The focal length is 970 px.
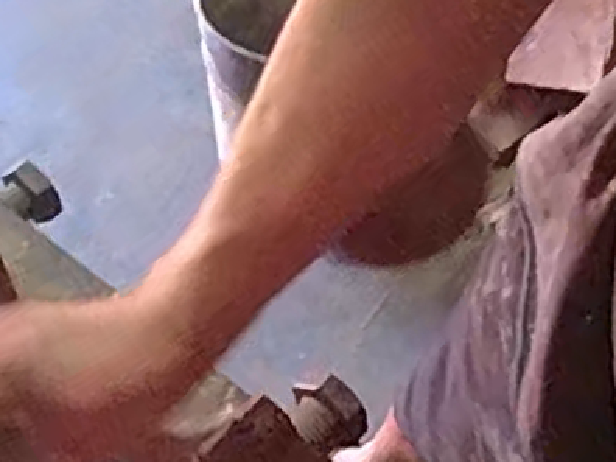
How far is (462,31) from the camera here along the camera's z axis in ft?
1.32

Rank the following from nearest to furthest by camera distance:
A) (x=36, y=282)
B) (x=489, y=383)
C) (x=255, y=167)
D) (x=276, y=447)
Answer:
1. (x=255, y=167)
2. (x=276, y=447)
3. (x=36, y=282)
4. (x=489, y=383)

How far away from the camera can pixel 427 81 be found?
0.41 meters

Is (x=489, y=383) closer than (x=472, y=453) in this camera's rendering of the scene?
Yes

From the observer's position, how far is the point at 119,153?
1637 millimetres

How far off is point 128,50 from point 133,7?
0.12 meters

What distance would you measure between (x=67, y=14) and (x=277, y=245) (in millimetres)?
1463

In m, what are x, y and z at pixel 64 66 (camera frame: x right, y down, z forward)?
(-0.430, -0.292, 1.682)

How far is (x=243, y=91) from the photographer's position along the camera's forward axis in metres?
1.23

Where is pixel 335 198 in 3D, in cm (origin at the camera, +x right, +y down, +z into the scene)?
(1.2, -1.5, 43.3)

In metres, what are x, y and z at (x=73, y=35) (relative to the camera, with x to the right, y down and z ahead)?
(-0.429, -0.360, 1.744)

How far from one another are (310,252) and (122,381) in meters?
0.10

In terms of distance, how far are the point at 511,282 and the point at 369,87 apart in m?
0.30

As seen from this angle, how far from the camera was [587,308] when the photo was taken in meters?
0.50

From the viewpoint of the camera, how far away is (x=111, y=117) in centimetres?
165.3

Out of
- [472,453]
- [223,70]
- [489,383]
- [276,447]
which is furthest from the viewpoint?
[223,70]

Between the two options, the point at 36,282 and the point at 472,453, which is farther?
the point at 472,453

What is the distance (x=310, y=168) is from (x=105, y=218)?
1.22m

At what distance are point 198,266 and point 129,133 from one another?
1.28 metres

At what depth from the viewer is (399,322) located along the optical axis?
140.8 cm

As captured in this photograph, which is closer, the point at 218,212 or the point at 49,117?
the point at 218,212

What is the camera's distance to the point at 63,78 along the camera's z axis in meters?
1.66

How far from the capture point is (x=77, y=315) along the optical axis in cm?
44.0
